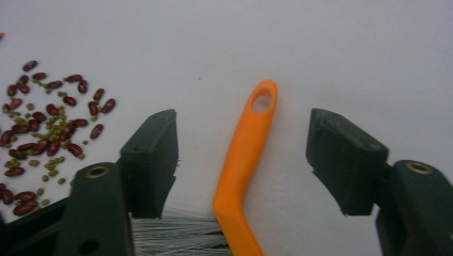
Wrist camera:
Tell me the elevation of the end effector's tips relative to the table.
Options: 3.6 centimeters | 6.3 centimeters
6.3 centimeters
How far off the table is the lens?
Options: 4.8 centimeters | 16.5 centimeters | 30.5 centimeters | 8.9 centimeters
16.5 centimeters
